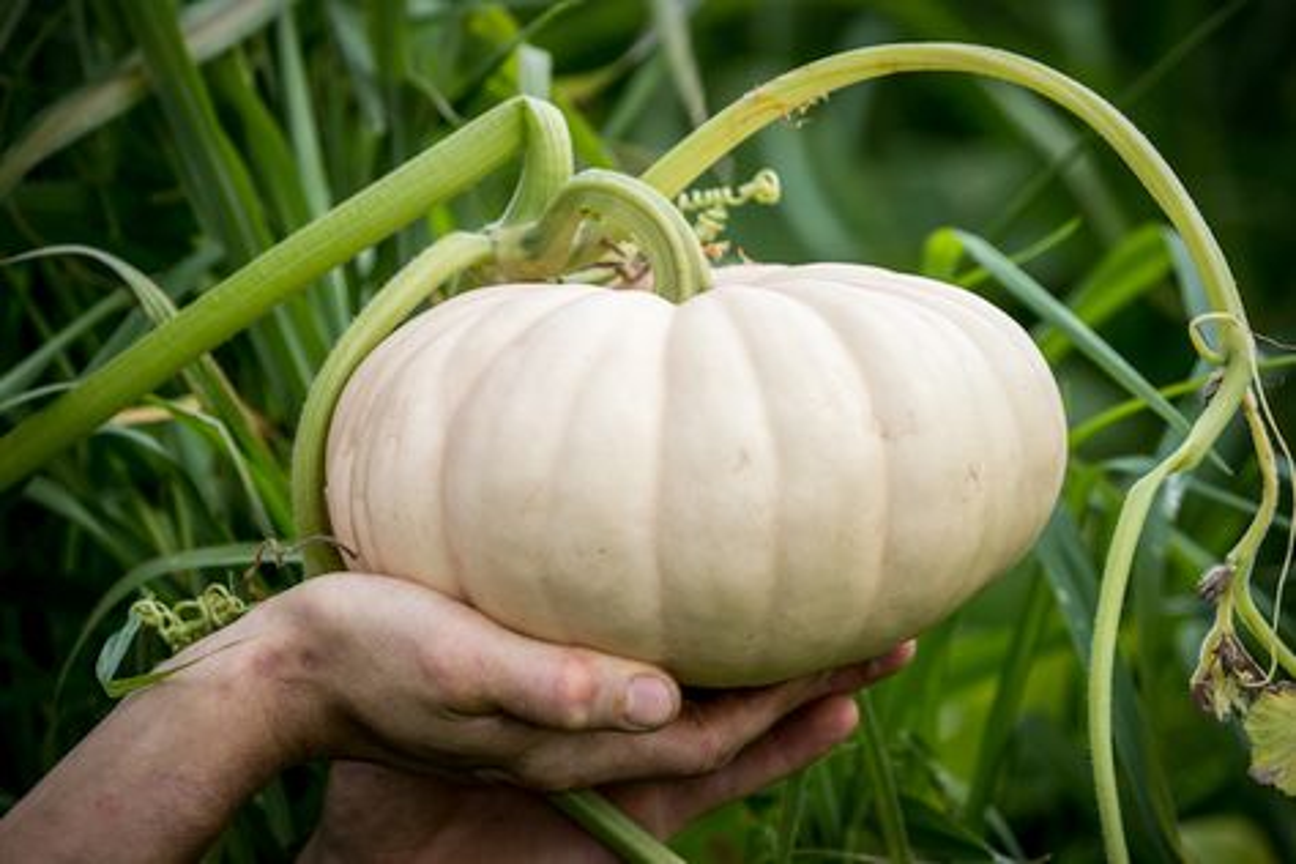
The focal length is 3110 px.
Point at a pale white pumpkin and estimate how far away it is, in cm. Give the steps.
Pixel: (701, 463)
Endpoints: (329, 468), (1062, 457)
Size in the image = sqrt((1062 - 329)^2 + (468 - 457)^2) = 733 px
Real size: about 20.5 cm
Depth = focal length * real size / size in the image = 3110 * 20.5 / 733 = 87.0 cm
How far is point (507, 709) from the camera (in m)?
0.871
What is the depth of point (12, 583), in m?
1.135
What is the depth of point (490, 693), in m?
0.869
